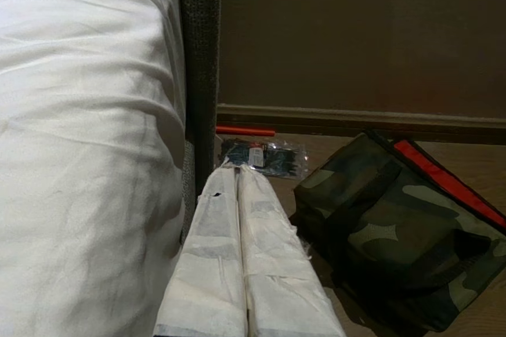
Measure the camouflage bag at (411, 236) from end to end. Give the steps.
Actual size ≈ 29.9 cm
Endpoints: (334, 155), (472, 300)
Apparent size = √((472 - 334)² + (300 - 155)²) = 200 px
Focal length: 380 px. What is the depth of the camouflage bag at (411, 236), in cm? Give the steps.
Depth = focal length × actual size / apparent size = 380 × 29.9 / 200 = 56.8 cm
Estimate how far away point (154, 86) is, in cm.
27.4
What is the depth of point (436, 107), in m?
0.840
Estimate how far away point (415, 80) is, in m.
0.780
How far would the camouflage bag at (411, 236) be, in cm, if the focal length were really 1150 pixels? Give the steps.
Depth = focal length × actual size / apparent size = 1150 × 29.9 / 200 = 171.9 cm
